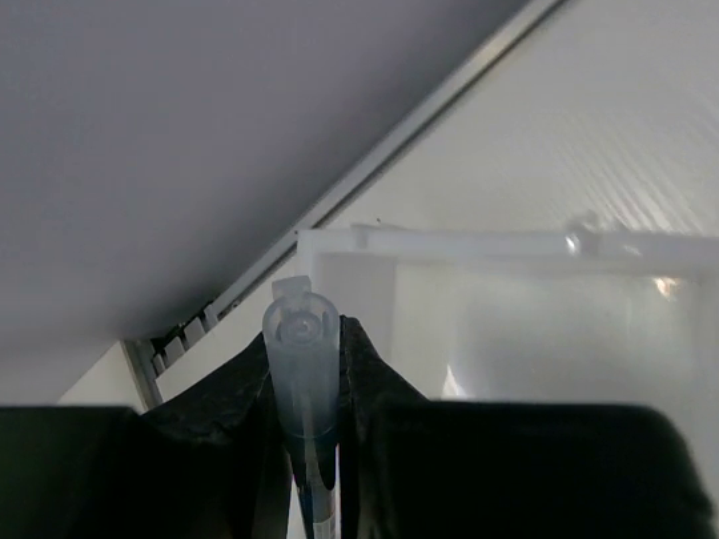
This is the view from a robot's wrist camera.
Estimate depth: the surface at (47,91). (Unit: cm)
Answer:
21.2
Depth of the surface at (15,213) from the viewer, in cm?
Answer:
25.8
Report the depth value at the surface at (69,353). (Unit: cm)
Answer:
41.1
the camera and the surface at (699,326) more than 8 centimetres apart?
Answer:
Yes.
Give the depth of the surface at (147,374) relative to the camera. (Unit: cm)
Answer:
42.4
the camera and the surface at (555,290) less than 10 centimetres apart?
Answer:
No.
